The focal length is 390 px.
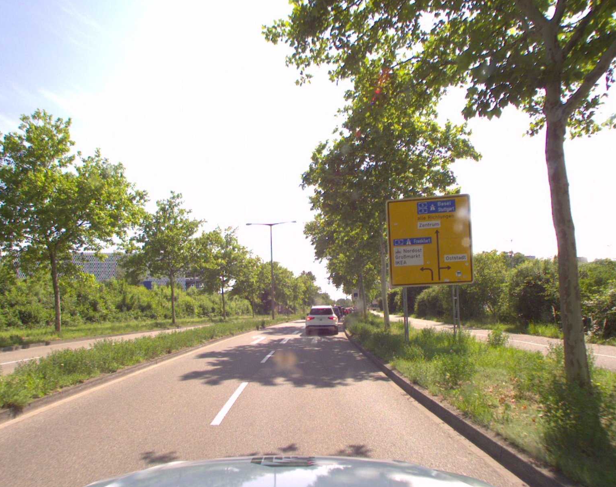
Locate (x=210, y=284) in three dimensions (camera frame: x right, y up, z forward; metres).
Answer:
(-13.68, -5.61, 53.33)

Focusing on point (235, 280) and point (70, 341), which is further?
point (235, 280)

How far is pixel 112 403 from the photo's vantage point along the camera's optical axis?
19.1ft

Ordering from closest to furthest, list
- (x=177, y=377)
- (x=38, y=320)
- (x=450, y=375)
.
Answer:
(x=450, y=375)
(x=177, y=377)
(x=38, y=320)

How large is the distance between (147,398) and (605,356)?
37.5ft

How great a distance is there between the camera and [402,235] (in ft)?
47.8

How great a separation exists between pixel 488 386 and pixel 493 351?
17.1 ft

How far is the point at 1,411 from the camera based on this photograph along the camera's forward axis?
4.82m

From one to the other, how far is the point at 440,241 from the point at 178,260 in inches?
1008

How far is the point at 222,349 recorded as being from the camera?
14.5 m

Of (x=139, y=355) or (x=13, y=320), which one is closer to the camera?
(x=139, y=355)

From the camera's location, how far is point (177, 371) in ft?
30.3

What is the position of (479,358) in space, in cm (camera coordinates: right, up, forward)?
(420, -281, 969)

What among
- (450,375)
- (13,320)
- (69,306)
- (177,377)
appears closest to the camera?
(450,375)

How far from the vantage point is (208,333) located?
652 inches

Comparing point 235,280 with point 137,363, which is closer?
point 137,363

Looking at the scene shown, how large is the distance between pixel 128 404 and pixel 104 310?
44.7 m

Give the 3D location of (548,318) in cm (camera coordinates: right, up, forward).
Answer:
(1108, -351, 1881)

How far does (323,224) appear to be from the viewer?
25.2 m

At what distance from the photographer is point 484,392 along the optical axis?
5923mm

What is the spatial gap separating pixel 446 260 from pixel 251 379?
8897 millimetres

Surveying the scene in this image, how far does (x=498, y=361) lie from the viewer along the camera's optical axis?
9198 millimetres

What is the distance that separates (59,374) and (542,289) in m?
20.9
